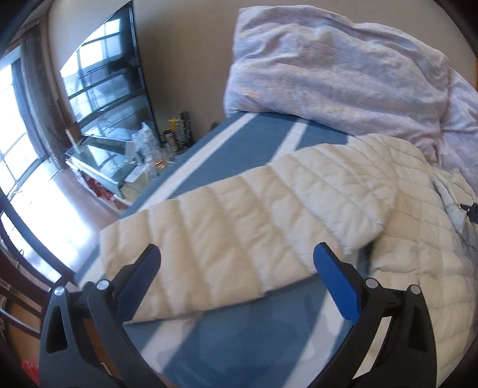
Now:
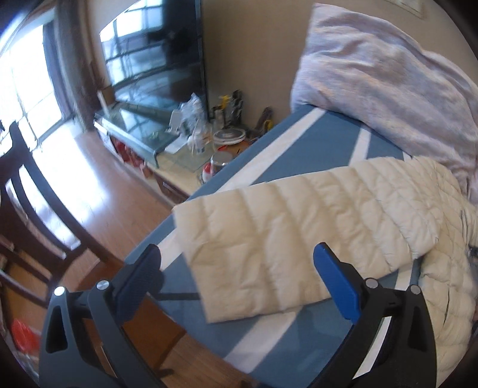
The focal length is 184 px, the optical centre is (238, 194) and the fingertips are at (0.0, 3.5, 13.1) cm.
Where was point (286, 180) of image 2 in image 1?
[189, 193]
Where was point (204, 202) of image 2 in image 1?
[120, 224]
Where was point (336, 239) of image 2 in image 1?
[231, 245]
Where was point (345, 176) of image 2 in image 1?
[255, 177]
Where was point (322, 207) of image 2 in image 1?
[219, 214]
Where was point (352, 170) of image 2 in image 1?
[266, 169]
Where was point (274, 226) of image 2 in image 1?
[166, 238]
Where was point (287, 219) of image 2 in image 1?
[178, 231]
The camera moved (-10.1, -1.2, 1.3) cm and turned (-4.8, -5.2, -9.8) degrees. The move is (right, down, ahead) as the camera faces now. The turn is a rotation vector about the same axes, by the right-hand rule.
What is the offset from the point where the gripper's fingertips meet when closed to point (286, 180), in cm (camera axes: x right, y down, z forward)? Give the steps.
Match in image 1: (189, 193)
Lens distortion: small
Without the rotation = (189, 193) rotated by (4.8, 5.2, 9.8) degrees = (208, 171)
Disparity in x = 208 − 286 = -78 px
Pixels from centre = 208 − 238 = -30 px
Depth = (focal length × move right − pixels from centre × move ahead) ÷ disparity = (184 × (-10.1) − (-30) × 1.3) ÷ (-78) = (-1858.4 − (-39)) ÷ (-78) = -1819.4 ÷ (-78) = 23.3 cm
Right of the camera ≈ 6.4 cm
Down from the camera ≈ -1.9 cm
From the fingertips = (right, down, depth) − fingertips = (6.4, -1.9, 23.3) − (0.0, 3.5, 13.1) = (6.4, -5.4, 10.2) cm
Would the fingertips close on that exact spot? no
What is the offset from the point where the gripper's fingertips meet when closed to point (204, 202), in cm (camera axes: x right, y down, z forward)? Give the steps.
Match in image 1: (120, 224)
Lens distortion: too large to triangulate
Depth ≈ 20.2 cm
Right of the camera = (x − centre x) × depth ÷ focal length = (204 − 238) × 20.2 ÷ 184 = -3.7 cm
Down from the camera = (y − centre y) × depth ÷ focal length = (202 − 194) × 20.2 ÷ 184 = 0.9 cm
From the fingertips = (right, down, depth) − fingertips = (-3.7, 0.9, 20.2) − (0.0, 3.5, 13.1) = (-3.7, -2.6, 7.1) cm
Would the fingertips close on that exact spot? no
